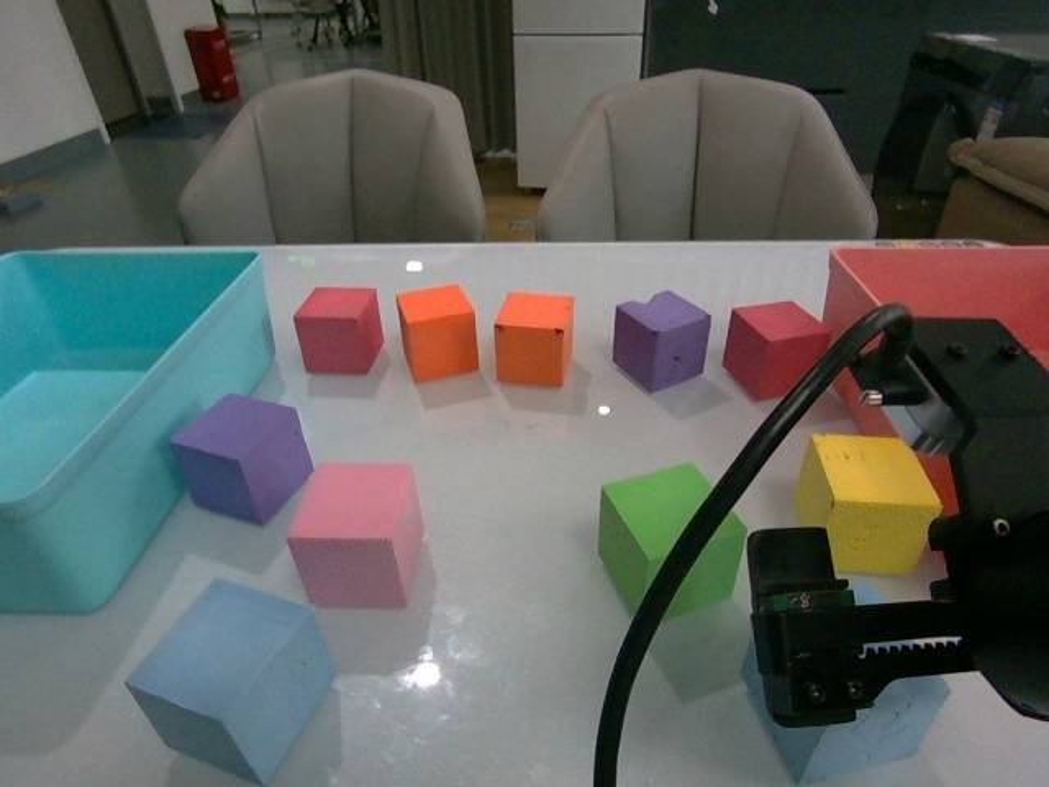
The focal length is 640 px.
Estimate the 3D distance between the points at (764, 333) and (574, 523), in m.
0.23
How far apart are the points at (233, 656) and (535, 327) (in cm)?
34.7
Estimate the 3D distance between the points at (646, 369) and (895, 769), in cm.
33.1
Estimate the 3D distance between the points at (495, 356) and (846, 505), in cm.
30.5
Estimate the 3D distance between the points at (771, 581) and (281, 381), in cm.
48.5
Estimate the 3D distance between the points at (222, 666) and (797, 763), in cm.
26.8
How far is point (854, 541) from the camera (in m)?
0.39
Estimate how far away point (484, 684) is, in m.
0.35
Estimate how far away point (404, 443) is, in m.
0.54
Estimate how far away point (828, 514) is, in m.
0.38
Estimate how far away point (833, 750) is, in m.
0.28
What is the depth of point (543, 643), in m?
0.36
